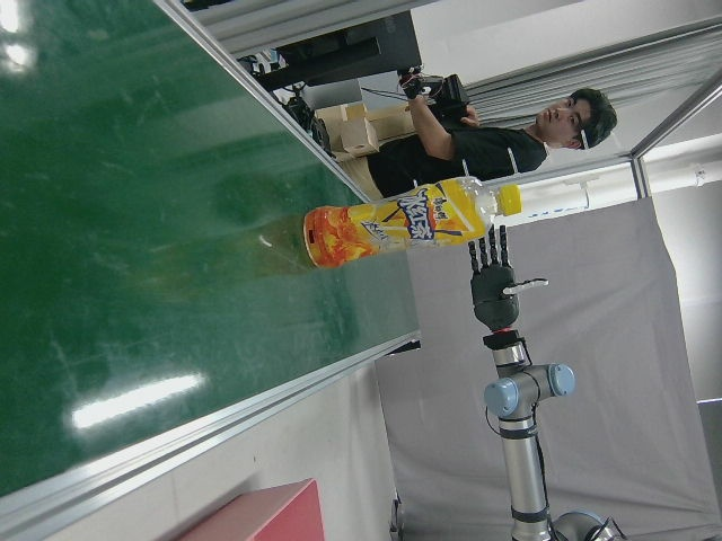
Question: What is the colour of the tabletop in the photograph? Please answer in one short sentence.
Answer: The tabletop is green.

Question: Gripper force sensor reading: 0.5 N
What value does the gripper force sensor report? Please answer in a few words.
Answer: 0.5 N

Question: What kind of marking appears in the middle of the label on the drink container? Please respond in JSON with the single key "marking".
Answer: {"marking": "large Chinese characters"}

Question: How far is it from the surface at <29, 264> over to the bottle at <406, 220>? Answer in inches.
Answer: 15.6in

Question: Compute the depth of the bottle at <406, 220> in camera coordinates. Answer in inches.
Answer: 21.3in

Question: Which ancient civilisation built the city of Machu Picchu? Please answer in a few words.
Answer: The Inca civilisation

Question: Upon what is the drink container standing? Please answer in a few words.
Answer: On the table

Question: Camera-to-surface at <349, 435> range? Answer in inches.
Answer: 49.2in

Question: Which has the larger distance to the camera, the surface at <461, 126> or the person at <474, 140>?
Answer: the surface at <461, 126>

